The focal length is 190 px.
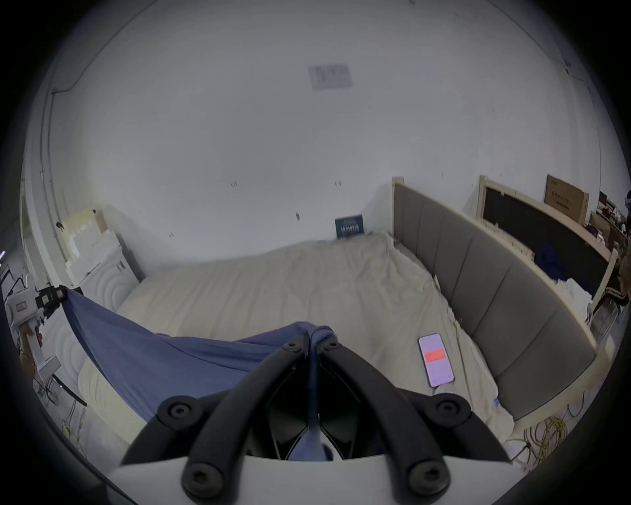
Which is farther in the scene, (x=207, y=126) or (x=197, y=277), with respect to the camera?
(x=197, y=277)

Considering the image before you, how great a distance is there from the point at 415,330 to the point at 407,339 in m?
0.041

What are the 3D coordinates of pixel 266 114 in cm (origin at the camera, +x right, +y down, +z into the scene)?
(-27.4, -76.3, 82.3)

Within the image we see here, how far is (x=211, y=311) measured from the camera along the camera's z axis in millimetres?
754

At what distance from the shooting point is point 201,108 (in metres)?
0.740

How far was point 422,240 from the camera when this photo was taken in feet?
2.387

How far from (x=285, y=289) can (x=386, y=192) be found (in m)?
0.838

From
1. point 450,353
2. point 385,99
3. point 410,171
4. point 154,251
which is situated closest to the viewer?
point 450,353

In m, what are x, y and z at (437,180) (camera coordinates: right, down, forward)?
(0.830, -0.489, 1.036)

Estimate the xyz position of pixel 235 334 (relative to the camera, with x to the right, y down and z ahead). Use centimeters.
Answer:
(-30.9, 31.1, 63.2)

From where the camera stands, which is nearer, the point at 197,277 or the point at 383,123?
the point at 383,123

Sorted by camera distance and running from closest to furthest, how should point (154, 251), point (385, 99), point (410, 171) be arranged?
point (385, 99) < point (410, 171) < point (154, 251)

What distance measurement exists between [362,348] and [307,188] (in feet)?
2.901

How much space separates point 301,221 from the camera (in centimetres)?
115.6

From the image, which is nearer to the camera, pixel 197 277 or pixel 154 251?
pixel 197 277

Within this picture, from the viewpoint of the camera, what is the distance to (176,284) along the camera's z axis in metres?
1.006

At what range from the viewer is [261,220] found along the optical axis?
1.137 metres

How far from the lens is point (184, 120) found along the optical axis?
29.84 inches

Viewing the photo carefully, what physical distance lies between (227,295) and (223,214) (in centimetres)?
54.5

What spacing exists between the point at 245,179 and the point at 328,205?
0.525 meters

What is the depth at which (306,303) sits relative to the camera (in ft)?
2.372

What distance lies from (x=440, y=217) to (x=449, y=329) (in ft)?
1.265

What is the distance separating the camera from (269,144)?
91.5 cm
